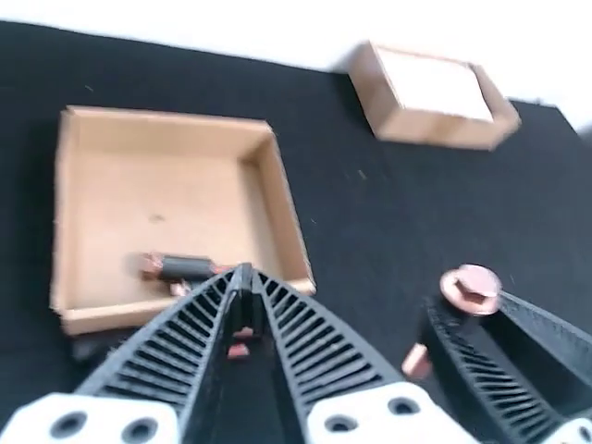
### Tell which is farther away: the point at (420,113) or the point at (231,281).
The point at (420,113)

### The point at (503,415) or the point at (73,77), farther from camera?
The point at (73,77)

### So how far away from us is the point at (173,243) in this picture? Roughly is fine.
0.37 metres

### Less than 0.6 metres from the camera: is that where the point at (148,102) is? (Y/N)
Y

### The point at (129,140) is how far from the camera? Roughly is fine.
0.40 metres

### What's the distance between the point at (173,243) and the point at (231,281)? Roughly is fine.
0.27 metres

